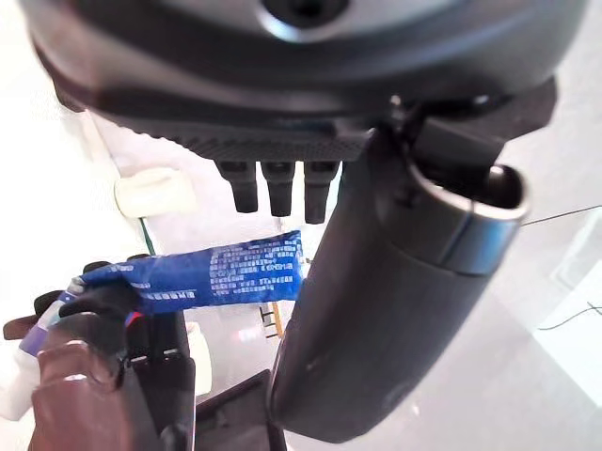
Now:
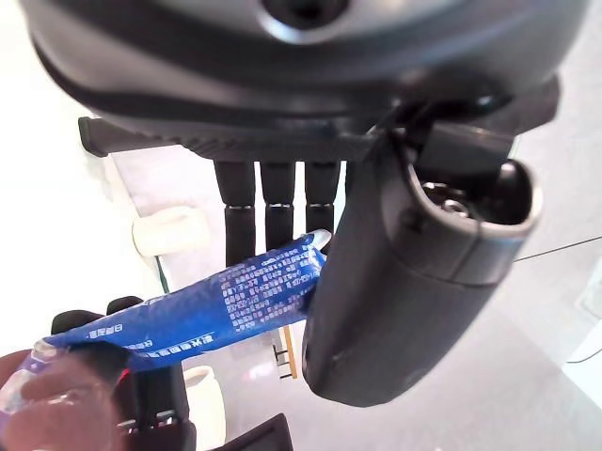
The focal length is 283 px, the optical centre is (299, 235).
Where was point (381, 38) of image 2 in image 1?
on the gripper
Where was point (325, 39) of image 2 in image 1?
on the gripper
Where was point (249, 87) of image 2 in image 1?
on the gripper
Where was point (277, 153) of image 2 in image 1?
on the gripper
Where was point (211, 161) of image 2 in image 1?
on the gripper
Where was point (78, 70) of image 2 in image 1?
on the gripper
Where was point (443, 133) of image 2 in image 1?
on the gripper
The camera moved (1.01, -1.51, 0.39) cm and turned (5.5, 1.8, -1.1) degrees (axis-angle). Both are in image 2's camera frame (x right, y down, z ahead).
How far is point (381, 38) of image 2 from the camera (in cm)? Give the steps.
Same point in image 1: it moves with the camera, so can't triangulate
Estimated depth ≈ 3.9 cm
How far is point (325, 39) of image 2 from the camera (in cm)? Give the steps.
Same point in image 1: it moves with the camera, so can't triangulate
Estimated depth ≈ 3.9 cm
